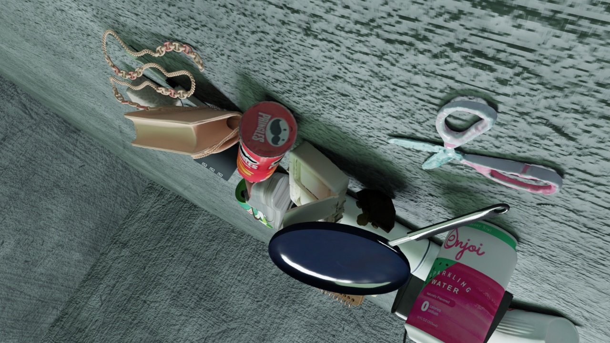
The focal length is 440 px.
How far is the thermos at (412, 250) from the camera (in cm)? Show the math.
Edges: (343, 213), (432, 263)
Physical span across the line of sight ≈ 17.5 cm
Span in the image = √((432 − 343)² + (263 − 213)²) = 102 px
Depth = focal length × physical span ÷ span in the image = 440 × 17.5 ÷ 102 = 75.5 cm
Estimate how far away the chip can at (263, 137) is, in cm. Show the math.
Edges: (264, 101), (264, 180)
Physical span across the line of sight ≈ 11.8 cm
Span in the image = 180 − 101 = 79 px
Depth = focal length × physical span ÷ span in the image = 440 × 11.8 ÷ 79 = 65.7 cm
